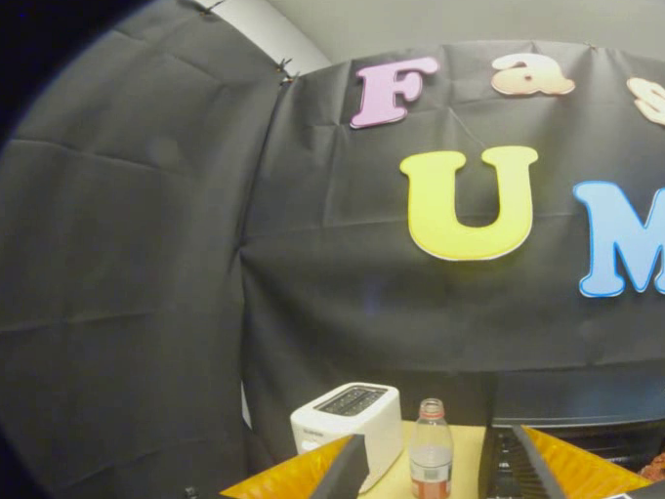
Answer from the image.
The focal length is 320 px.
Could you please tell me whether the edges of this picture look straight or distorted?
Distorted, with a fisheye-like curve.
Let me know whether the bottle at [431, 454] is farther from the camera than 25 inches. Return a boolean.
False
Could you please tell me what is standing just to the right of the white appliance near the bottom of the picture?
It is a clear bottle with a pale label.
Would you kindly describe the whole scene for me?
A dark cloth hangs as a backdrop, decorated with large colourful letters. In front of it, a few items sit on a yellowish surface, and the orange fingers of a gripper reach in from the bottom edge.
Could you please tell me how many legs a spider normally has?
Eight legs.
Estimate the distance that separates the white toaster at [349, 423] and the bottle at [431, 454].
Approximately 5.3 inches.
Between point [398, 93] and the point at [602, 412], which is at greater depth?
Point [398, 93].
